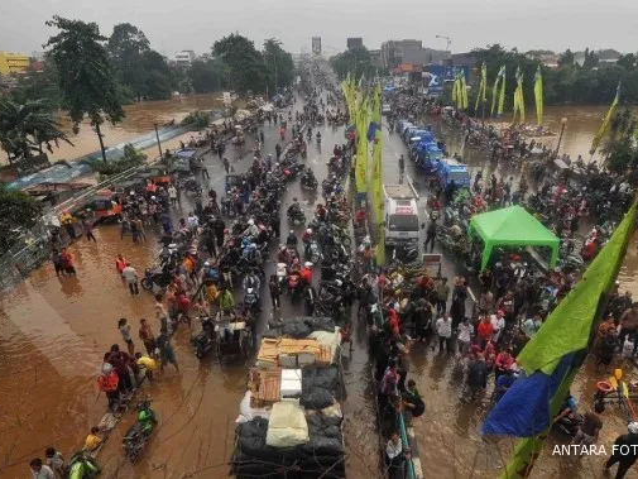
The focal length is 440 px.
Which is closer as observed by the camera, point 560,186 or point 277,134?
point 560,186

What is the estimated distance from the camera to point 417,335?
38.8ft

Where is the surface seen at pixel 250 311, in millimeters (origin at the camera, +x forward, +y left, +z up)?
(12513, 1941, -2052)

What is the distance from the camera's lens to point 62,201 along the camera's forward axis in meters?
22.7

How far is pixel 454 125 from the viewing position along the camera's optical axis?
44.3m

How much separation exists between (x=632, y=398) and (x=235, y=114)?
4695 centimetres

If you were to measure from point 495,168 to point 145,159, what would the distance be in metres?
24.1

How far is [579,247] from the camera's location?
53.9 feet

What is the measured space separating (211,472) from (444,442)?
4.64 m

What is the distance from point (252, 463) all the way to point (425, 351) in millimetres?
6008

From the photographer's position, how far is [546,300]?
39.8ft

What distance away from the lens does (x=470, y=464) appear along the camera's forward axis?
8481 millimetres

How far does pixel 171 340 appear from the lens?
11.9 m

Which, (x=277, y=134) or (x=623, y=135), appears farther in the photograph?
(x=277, y=134)

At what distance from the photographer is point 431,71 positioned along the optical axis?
68015 millimetres

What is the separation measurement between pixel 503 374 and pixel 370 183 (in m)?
11.0

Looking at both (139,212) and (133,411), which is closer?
(133,411)

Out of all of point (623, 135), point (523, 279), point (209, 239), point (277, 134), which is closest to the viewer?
point (523, 279)

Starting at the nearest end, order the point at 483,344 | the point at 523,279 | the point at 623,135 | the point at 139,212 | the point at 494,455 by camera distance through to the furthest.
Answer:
the point at 494,455
the point at 483,344
the point at 523,279
the point at 139,212
the point at 623,135

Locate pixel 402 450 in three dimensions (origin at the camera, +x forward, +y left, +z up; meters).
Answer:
(7.69, -1.47, -3.72)

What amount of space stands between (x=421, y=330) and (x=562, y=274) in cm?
546

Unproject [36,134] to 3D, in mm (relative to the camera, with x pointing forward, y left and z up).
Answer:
(29869, 19080, 7074)

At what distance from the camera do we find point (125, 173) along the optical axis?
90.2 feet
